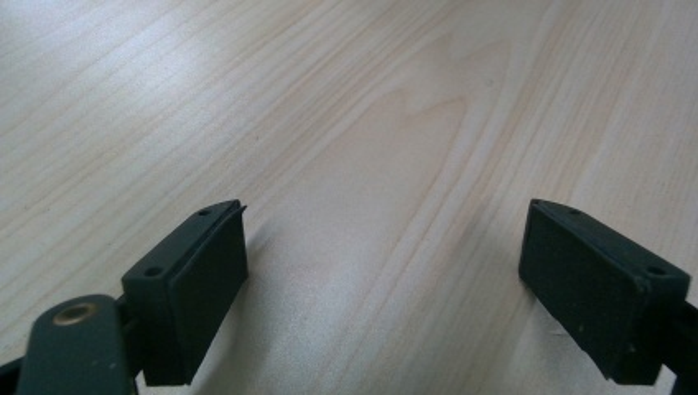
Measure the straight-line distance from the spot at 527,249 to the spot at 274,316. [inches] 3 in.
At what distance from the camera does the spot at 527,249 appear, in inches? 4 in.
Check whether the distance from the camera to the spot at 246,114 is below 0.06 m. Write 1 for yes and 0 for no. 0
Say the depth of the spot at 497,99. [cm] 13 cm.
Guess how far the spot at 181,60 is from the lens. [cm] 15 cm.
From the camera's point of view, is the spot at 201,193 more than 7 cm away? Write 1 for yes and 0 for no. 1
